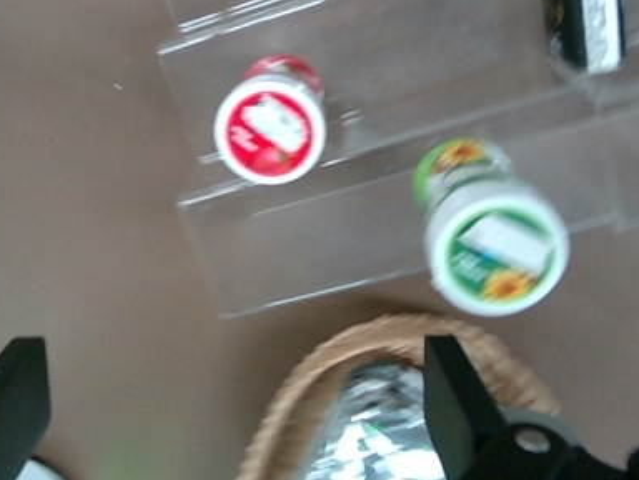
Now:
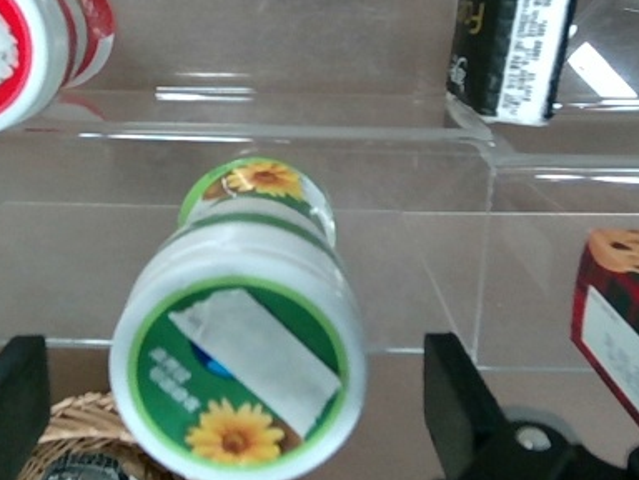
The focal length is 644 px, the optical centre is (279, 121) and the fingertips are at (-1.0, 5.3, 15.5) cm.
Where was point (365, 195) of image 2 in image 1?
[519, 142]
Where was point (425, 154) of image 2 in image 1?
[550, 106]
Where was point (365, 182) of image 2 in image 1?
[517, 134]
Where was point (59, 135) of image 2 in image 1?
[326, 163]
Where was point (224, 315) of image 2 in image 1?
[485, 229]
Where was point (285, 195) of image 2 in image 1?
[480, 158]
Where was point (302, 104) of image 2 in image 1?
[455, 93]
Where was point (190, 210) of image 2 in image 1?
[426, 185]
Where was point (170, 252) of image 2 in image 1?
[444, 209]
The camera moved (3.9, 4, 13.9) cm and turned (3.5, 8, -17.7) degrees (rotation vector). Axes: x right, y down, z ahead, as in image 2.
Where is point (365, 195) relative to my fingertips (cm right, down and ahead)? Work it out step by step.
Match in image 1: (519, 142)
Lens distortion: small
With the camera's turn undone = (519, 142) rotated by (-3.5, -8, 17.7) degrees = (401, 236)
Disparity in y = 236 - 195 = 41 px
Pixels from centre = 236 - 121 = 115 px
Depth = (focal length * move down - pixels from centre * move ahead) / disparity = (644 * 4 - 115 * 13.9) / 41 = (2576 - 1598.5) / 41 = 977.5 / 41 = 23.8 cm
Right of the camera = (x - centre x) * depth / focal length = (365 - 279) * 23.8 / 644 = 3.2 cm
Down from the camera = (y - centre y) * depth / focal length = (195 - 121) * 23.8 / 644 = 2.7 cm
Offset = (right, down, depth) - fingertips = (3.2, 2.7, 23.8) - (-1.0, 5.3, 15.5) = (4.2, -2.6, 8.3) cm
Is that point where the fingertips would close? no
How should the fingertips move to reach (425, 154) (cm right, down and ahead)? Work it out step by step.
Match in image 1: (550, 106)
Lens distortion: small
With the camera's turn undone = (550, 106) rotated by (-3.5, -8, 17.7) degrees = (438, 211)
Disparity in y = 211 - 154 = 57 px
Pixels from centre = 211 - 121 = 90 px
Depth = (focal length * move down - pixels from centre * move ahead) / disparity = (644 * 4 - 90 * 13.9) / 57 = (2576 - 1251) / 57 = 1325 / 57 = 23.2 cm
Right of the camera = (x - centre x) * depth / focal length = (425 - 279) * 23.2 / 644 = 5.3 cm
Down from the camera = (y - centre y) * depth / focal length = (154 - 121) * 23.2 / 644 = 1.2 cm
Offset = (right, down, depth) - fingertips = (5.3, 1.2, 23.2) - (-1.0, 5.3, 15.5) = (6.3, -4.1, 7.7) cm
Is that point where the fingertips would close? no
